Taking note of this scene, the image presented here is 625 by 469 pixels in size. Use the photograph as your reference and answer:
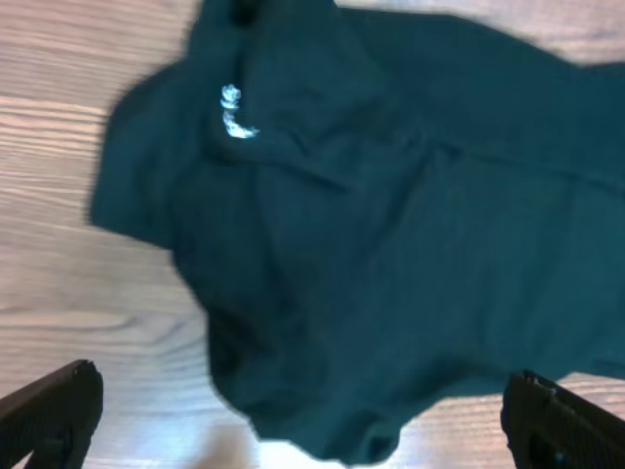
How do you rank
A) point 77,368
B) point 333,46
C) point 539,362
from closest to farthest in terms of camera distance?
point 77,368, point 333,46, point 539,362

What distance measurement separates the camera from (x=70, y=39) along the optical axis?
31.7cm

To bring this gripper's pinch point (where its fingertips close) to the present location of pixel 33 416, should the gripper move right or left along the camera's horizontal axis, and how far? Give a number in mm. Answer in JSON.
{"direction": "left", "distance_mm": 45}

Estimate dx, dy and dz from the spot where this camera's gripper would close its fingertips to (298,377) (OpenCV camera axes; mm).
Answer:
(-8, 81, 244)

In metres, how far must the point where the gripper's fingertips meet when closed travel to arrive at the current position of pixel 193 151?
0.243

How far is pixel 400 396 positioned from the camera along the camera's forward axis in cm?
35.3

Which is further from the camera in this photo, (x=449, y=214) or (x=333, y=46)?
(x=449, y=214)

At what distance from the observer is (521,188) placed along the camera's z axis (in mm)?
367

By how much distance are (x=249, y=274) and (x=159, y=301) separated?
7.8 cm

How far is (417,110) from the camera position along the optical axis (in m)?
0.332

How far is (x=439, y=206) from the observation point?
14.13 inches

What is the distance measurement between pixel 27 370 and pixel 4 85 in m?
0.224

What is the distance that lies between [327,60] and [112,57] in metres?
0.168

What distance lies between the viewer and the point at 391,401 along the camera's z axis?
0.350 metres

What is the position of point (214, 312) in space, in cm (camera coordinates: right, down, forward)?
(-7.7, 6.1, 33.1)

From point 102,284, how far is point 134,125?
0.425 ft

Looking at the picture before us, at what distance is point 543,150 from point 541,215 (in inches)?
2.21

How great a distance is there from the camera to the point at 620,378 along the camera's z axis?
0.395 m

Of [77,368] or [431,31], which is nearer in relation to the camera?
[77,368]

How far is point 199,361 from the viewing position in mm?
350

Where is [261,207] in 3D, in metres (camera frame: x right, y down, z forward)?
(-0.040, -0.021, 0.332)

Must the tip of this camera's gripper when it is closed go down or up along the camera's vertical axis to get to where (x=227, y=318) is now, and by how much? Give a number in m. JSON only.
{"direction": "down", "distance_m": 0.032}

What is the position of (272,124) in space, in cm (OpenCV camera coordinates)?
(-2.7, -7.5, 28.9)

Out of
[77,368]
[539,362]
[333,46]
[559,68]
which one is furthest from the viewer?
[539,362]

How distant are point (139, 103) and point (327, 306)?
0.694ft

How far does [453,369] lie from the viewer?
1.193ft

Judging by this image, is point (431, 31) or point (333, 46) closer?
point (333, 46)
